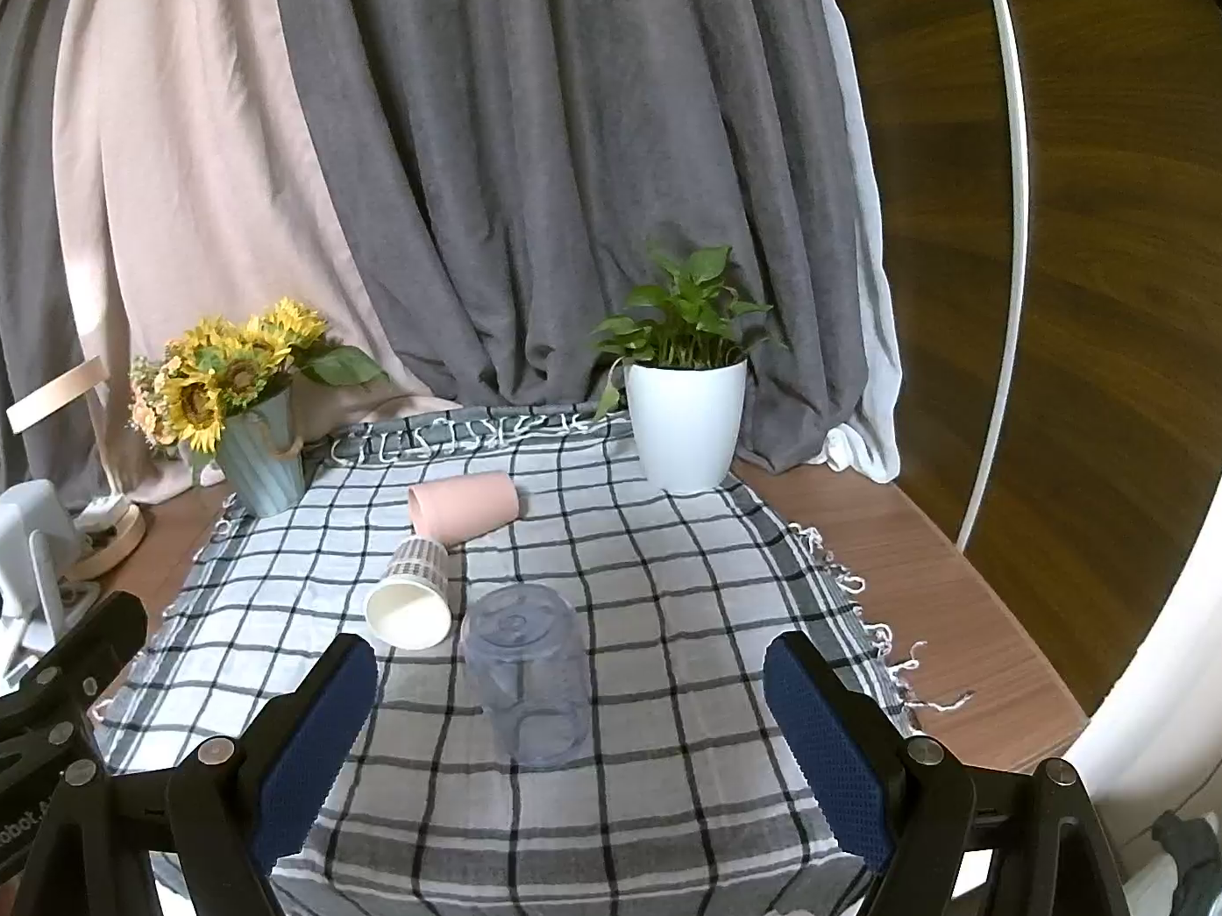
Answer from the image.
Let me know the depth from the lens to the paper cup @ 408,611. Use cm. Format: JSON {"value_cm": 42.8}
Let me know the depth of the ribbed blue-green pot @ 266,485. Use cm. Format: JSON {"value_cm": 64.4}
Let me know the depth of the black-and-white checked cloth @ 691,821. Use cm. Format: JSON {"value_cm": 28.6}
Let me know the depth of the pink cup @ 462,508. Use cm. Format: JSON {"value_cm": 54.9}
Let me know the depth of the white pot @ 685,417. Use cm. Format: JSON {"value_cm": 56.4}
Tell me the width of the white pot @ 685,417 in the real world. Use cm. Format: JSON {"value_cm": 12.0}
